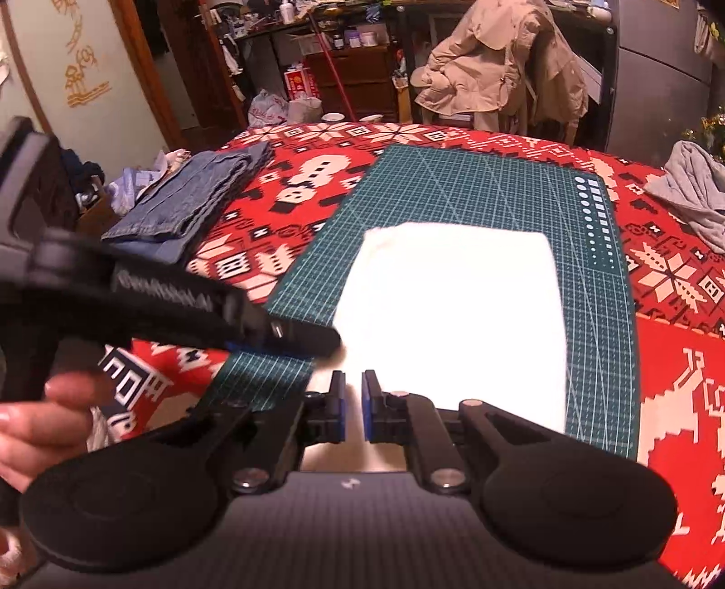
Query: depth of the spot at pixel (219, 138)
Reply in plain English.
Result: The camera is 2188 mm from the spot at pixel (219, 138).
Query: So how far away from us is the spot at pixel (399, 147) in this picture? Reply in plain English.
Result: Looks like 435 mm.
Query: Guess how far the spot at pixel (174, 83) is from the lens. Reply in plain English.
Result: 2279 mm from the camera.
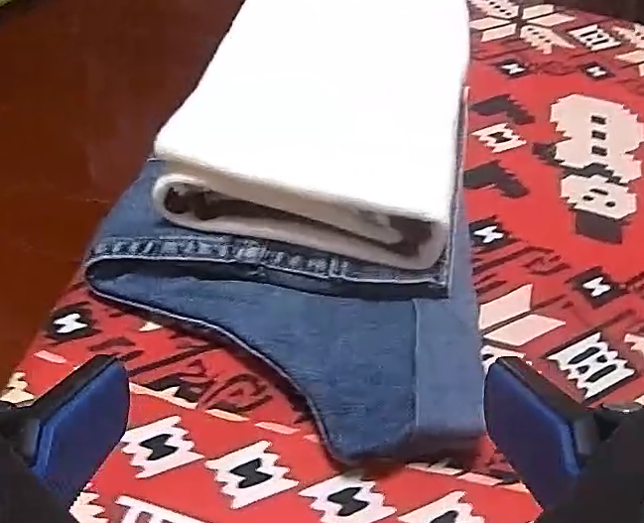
Query: depth of the spot at pixel (165, 358)
Reply in plain English.
Result: The camera is 357 mm from the spot at pixel (165, 358).
Query: So how far away from us is the spot at pixel (325, 373) in this picture? Reply in plain English.
Result: Looks like 329 mm.
Query: Guess how far the spot at pixel (574, 354) is from the lens. Reply in plain English.
Result: 362 mm from the camera.
